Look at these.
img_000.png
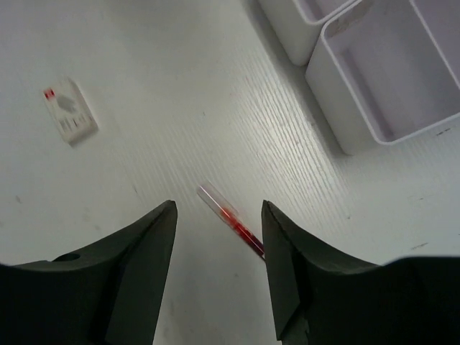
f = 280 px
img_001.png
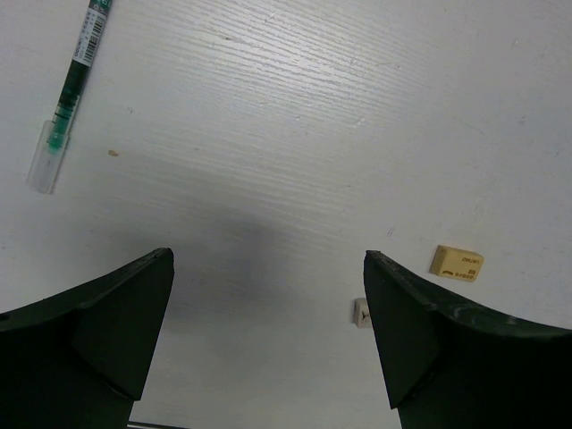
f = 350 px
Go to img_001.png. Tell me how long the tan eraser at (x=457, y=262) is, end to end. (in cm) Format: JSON {"answer_cm": 3.7}
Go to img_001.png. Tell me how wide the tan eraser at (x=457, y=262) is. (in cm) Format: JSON {"answer_cm": 2.3}
